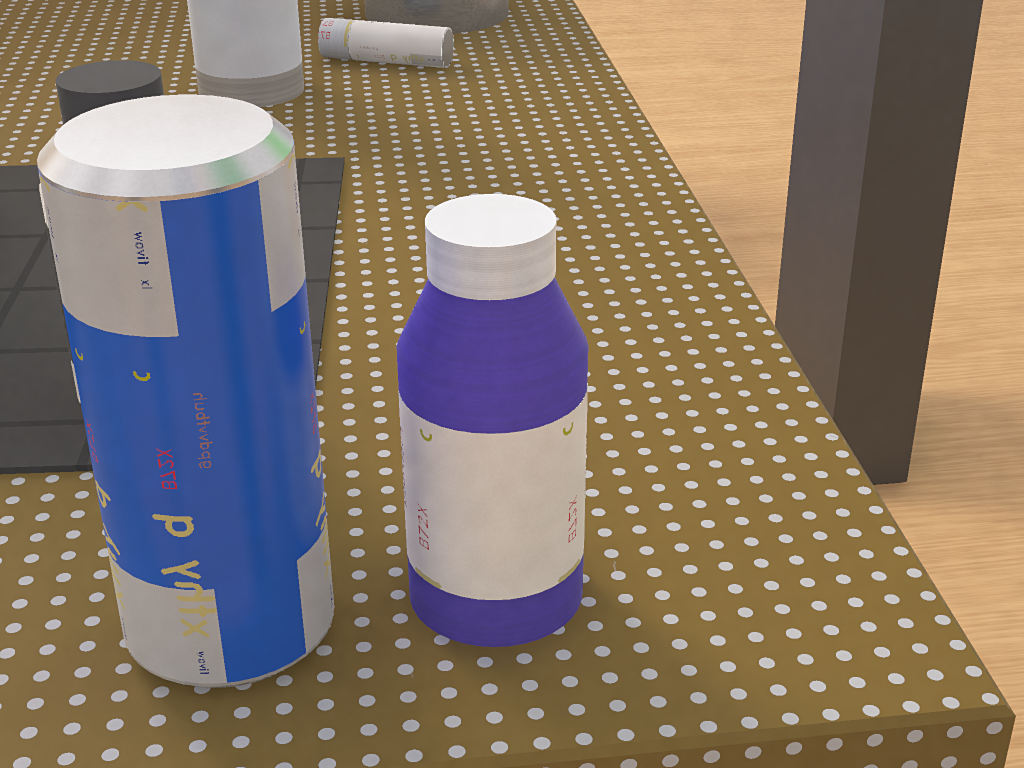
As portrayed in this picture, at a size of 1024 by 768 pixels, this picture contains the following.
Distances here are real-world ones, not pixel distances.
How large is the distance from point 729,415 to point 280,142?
205 mm

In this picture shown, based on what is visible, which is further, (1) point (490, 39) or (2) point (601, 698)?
(1) point (490, 39)

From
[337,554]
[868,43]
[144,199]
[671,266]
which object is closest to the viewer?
[144,199]

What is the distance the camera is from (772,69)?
10.626ft

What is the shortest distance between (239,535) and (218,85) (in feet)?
1.420

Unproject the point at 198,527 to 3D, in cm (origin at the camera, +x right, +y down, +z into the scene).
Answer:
(-7.0, 3.2, 32.1)

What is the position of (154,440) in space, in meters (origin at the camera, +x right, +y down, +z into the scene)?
(-0.077, 0.012, 0.310)

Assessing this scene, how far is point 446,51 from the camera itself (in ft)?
2.488

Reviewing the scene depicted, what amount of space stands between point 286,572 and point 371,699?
1.49 inches

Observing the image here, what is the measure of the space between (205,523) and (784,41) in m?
3.292

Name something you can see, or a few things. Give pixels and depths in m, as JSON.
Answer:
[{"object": "bottle", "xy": [493, 427], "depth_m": 0.330}]

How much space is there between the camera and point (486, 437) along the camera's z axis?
0.331 m

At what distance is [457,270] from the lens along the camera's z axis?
12.61 inches

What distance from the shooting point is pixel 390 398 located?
46.8 centimetres

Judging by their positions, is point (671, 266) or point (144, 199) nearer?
point (144, 199)

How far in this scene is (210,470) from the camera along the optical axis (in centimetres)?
31.4

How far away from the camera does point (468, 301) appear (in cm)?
32.4

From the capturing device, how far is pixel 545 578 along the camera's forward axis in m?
0.356
